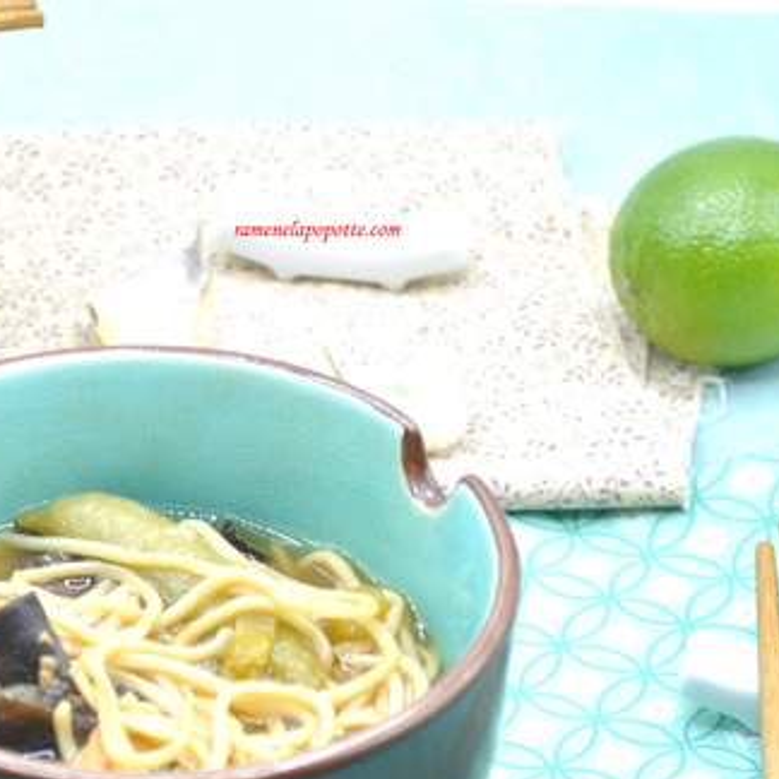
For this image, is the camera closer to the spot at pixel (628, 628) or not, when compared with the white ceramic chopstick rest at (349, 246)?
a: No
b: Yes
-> b
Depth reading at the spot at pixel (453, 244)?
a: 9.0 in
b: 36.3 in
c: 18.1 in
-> b
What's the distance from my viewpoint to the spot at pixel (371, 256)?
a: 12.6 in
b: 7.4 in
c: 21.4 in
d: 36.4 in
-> d
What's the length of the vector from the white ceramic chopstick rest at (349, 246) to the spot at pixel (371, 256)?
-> 0.3 in
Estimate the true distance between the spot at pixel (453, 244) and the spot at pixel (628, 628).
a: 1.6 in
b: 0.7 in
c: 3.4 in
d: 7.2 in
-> d
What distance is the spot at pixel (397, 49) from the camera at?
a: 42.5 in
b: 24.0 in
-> a
